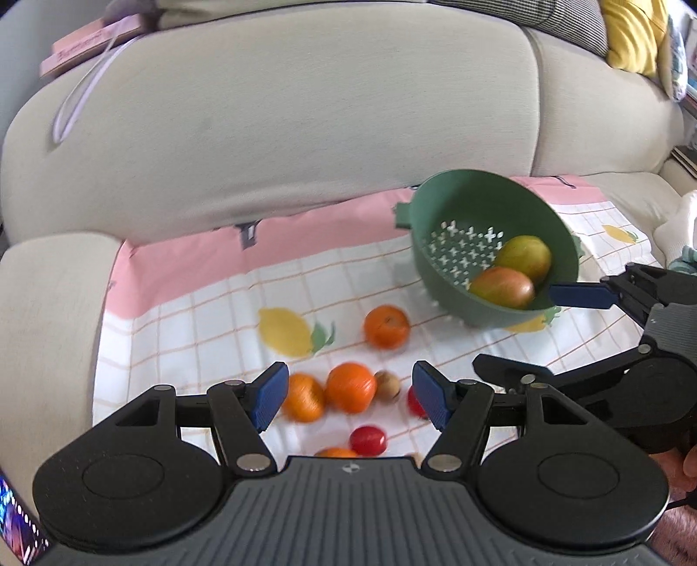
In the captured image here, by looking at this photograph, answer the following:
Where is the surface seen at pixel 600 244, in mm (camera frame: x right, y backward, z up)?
(411, -415, 75)

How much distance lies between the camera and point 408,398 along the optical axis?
0.283m

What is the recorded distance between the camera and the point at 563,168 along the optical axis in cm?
55.7

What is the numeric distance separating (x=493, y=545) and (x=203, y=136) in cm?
45.7

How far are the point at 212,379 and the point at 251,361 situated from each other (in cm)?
4.5

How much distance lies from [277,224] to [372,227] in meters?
0.124

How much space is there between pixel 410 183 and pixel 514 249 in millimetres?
222

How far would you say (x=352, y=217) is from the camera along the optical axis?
0.422 metres

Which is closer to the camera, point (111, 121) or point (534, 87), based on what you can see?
point (111, 121)

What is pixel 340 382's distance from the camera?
0.265 meters

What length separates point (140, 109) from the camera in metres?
0.308

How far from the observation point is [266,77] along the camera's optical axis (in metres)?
0.342

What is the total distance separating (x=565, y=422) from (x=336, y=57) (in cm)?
45.4

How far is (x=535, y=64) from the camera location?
0.420m

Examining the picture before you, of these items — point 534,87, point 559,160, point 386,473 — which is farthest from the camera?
point 559,160

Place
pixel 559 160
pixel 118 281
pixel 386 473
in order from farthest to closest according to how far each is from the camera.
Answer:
pixel 559 160 → pixel 118 281 → pixel 386 473

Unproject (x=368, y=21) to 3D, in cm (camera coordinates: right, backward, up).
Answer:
(2.4, -33.8, 37.7)

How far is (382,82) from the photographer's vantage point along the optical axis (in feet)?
1.262

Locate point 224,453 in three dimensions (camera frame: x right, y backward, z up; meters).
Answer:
(-0.028, -0.062, -0.036)

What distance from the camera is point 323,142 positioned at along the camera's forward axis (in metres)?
0.412

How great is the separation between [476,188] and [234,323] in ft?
1.075

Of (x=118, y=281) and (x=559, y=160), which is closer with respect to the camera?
(x=118, y=281)

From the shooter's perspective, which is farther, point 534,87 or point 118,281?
point 534,87
